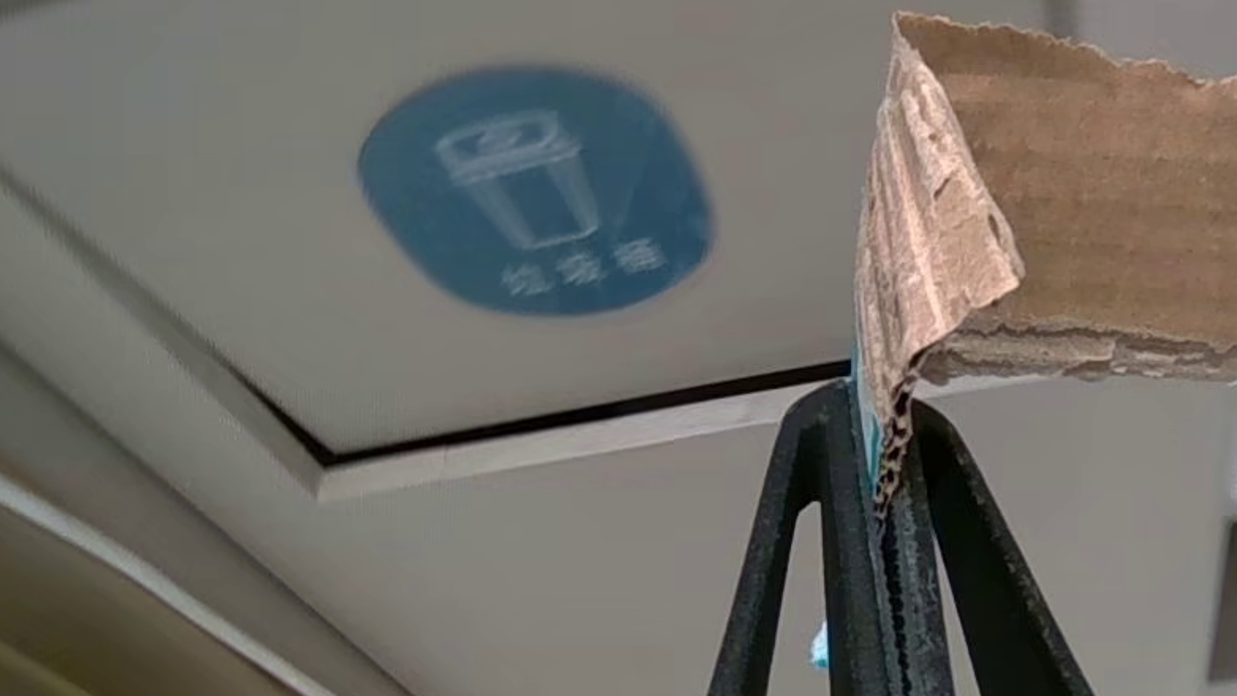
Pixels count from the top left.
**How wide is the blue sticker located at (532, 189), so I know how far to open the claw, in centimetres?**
about 9.8 centimetres

